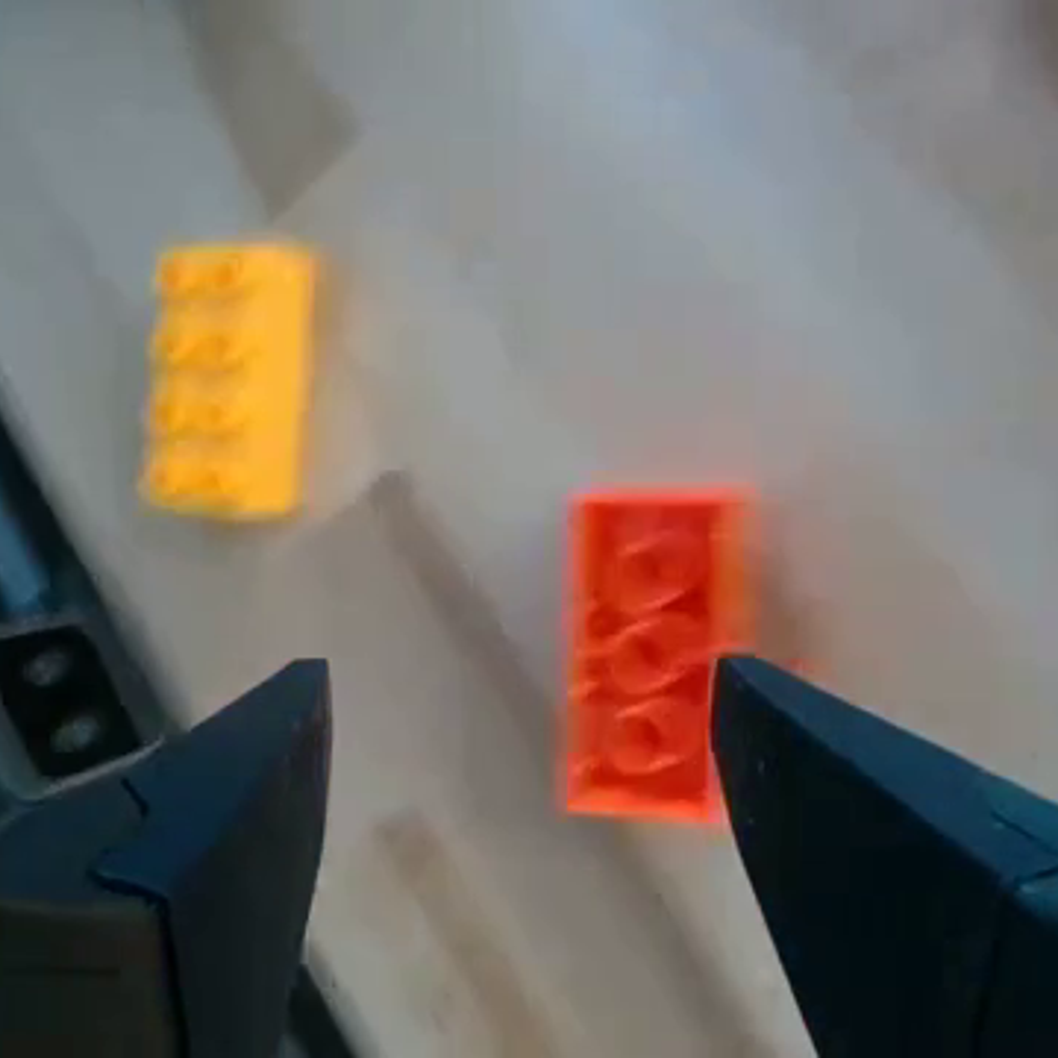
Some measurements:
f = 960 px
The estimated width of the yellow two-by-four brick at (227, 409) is 3.6 cm.
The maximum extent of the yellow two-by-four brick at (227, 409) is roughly 6.2 cm.
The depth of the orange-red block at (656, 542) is 18.1 cm.
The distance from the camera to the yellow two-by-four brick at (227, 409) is 22.1 cm.
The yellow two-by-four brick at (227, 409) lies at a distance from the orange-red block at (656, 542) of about 10.3 cm.
